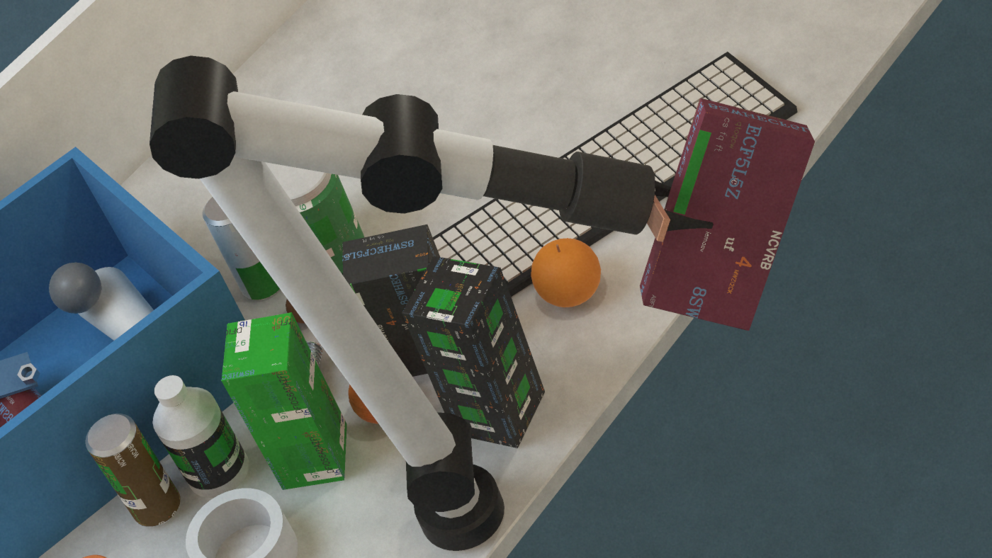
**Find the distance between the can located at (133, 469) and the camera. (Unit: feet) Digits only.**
6

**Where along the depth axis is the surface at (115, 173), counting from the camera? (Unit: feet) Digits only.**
8

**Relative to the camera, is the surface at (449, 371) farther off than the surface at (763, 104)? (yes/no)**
no

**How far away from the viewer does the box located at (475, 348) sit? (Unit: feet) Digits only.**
6

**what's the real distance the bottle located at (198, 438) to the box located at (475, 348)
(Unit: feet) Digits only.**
1

